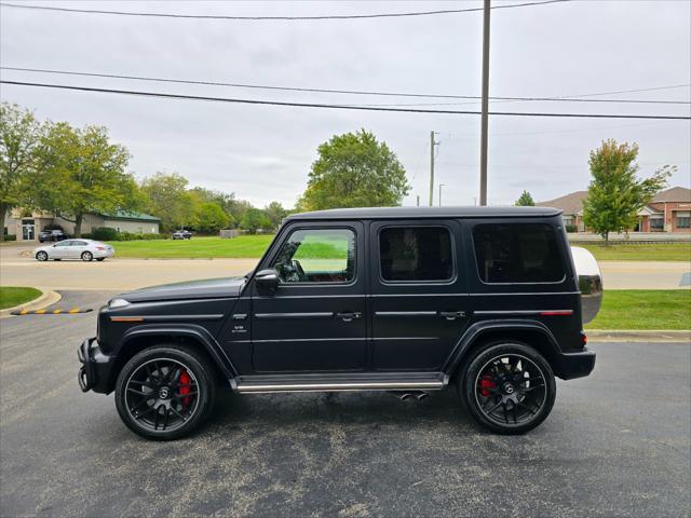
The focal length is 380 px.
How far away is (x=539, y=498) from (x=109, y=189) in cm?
5975

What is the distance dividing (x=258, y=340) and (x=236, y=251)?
28.2 meters

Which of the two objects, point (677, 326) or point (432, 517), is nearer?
point (432, 517)

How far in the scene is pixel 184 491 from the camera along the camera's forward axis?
100 inches

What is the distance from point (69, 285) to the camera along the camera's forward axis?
12.7m

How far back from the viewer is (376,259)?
3.25 m

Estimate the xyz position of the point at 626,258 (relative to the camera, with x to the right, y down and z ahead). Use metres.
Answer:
(16.83, -0.03, 22.62)

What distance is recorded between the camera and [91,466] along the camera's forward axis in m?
2.83

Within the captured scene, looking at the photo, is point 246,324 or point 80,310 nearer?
point 246,324

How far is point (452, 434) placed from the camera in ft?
10.6

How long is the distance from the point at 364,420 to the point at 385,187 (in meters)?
39.0

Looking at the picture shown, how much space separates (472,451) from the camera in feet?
9.78

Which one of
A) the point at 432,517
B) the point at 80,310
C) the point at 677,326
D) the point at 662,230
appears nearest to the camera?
the point at 432,517

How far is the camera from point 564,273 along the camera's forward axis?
326cm

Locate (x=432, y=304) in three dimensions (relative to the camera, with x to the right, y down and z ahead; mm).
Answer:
(738, 390, 3211)

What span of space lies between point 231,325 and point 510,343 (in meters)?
2.37

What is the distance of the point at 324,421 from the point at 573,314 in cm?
239

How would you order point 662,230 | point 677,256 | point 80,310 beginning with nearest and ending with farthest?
point 80,310
point 677,256
point 662,230

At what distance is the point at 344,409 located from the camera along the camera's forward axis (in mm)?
3725

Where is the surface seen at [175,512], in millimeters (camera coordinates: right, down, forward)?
(-1062, 1581, 2361)

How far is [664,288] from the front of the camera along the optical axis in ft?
36.1

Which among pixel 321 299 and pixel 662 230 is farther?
pixel 662 230

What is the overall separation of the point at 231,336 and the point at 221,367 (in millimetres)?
273
